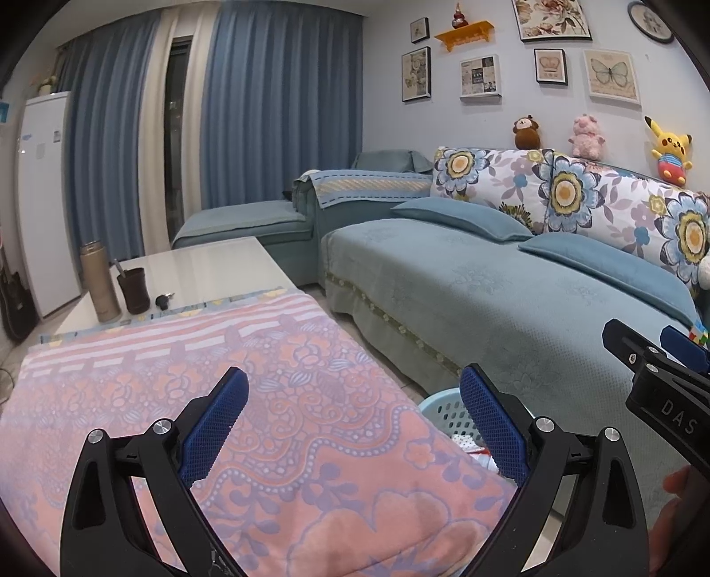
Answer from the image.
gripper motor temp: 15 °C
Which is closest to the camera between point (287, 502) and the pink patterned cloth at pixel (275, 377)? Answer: Point (287, 502).
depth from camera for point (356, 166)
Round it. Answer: Approx. 228 cm.
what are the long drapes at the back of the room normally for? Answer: covering the window, blocking light
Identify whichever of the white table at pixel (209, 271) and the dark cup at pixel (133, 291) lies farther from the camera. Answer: The white table.
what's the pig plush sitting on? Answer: top of the sofa backrest
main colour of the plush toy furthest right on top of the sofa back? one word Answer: Yellow
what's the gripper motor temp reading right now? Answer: The gripper motor temperature reads 15 °C.
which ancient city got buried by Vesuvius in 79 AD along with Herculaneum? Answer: Pompeii was buried by the eruption of Vesuvius in 79 AD.
